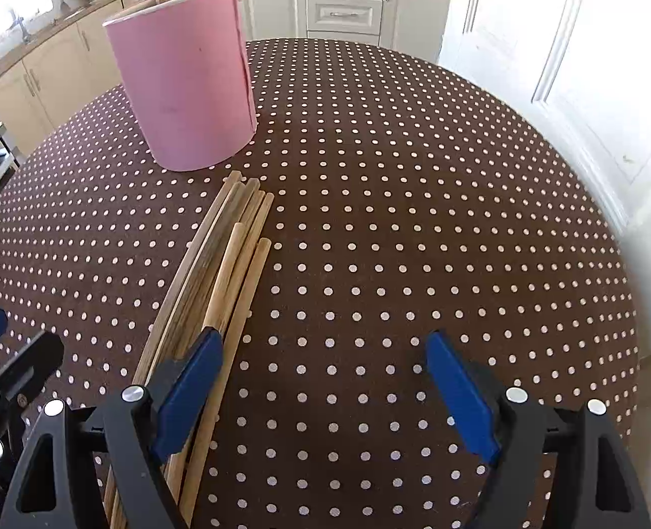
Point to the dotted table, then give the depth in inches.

(426,225), 6.3 in

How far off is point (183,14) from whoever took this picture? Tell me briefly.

Depth: 3.9 in.

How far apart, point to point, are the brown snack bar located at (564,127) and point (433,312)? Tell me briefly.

No brown snack bar in view, so I can't say.

